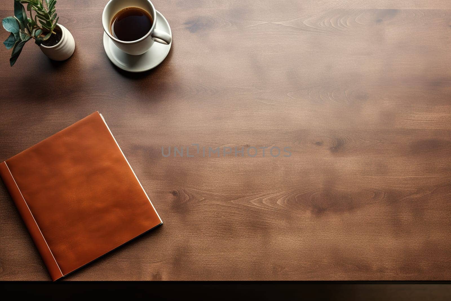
(1) Measure longest side of the green leaf at [16, 52]. Give it in m.
Solution: It's about 0.051 m long.
(2) Measure the width of the white ceramic pot at [61, 46] from the image. Give it in m.
Solution: 0.066 m
(3) What distance is the white ceramic pot at [61, 46] from the camera at (m)?
Solution: It's 0.730 m away.
(4) How wide does the white saucer at [144, 58] measure (m)?
Solution: Looks like 0.139 m.
(5) Not the length, the width: how wide is the black coffee at [131, 24] (m)?
Solution: Best guess: 0.085 m.
(6) What's the z-distance of the green leaf at [16, 52] from the camera (m)?
Solution: Depth: 0.672 m.
